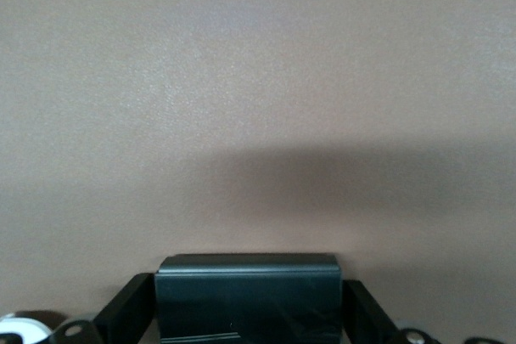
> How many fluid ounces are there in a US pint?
16 fluid ounces
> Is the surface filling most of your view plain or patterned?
Plain
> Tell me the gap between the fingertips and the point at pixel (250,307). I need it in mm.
about 42 mm
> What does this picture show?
It shows a smooth beige-brown surface with a soft shadow on it, and black gripper parts along the bottom edge.
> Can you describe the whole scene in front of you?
A plain beige-brown surface fills most of the view, with a soft, blurry shadow across its right side. Along the bottom edge are black parts that look like my gripper, with a glossy dark block in the middle. Part of something round and white shows in the bottom left corner.
